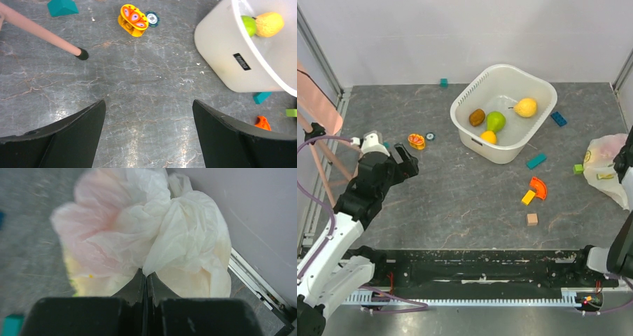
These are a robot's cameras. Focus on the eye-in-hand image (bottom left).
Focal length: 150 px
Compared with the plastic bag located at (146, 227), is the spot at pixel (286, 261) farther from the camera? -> Yes.
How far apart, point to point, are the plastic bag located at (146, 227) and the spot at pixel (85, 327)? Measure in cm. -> 13.6 cm.
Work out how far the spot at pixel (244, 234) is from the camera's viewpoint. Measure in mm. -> 220 mm.
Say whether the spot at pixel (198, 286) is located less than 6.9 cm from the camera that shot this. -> No.
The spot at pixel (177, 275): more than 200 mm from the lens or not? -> No.
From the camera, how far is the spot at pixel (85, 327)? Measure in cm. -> 3.0 cm.
